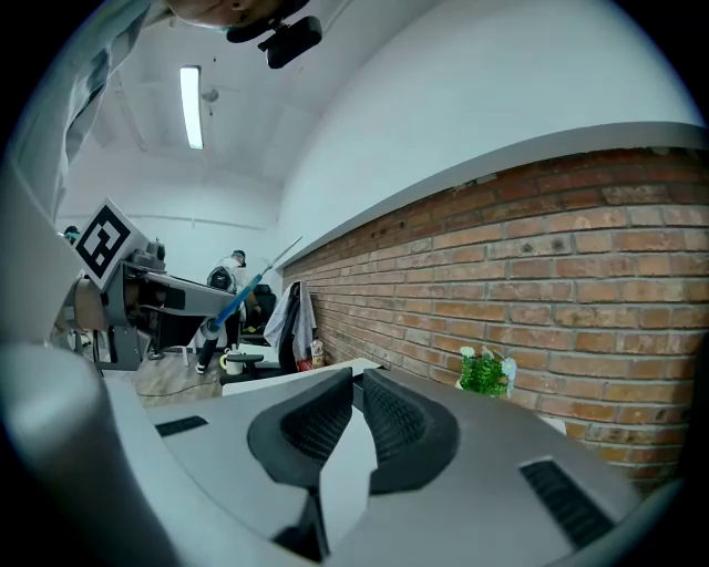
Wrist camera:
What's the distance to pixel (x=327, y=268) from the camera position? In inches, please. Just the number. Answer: 52.4
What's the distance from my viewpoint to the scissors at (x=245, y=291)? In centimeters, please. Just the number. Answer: 18.2
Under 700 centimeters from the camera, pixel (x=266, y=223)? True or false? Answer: True.
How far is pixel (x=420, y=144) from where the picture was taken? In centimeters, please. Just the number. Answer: 46.7
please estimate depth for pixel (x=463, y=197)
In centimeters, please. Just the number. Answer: 49.1
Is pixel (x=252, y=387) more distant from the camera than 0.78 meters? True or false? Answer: False.
